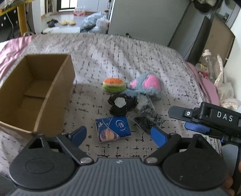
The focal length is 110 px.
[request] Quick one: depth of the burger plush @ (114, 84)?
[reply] 28.9 cm
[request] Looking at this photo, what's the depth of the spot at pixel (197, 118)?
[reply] 10.1 cm
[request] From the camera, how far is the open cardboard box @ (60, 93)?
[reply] 20.1 cm
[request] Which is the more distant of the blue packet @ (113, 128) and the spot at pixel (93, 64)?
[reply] the spot at pixel (93, 64)
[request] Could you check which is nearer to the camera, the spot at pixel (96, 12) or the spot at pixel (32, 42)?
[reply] the spot at pixel (32, 42)
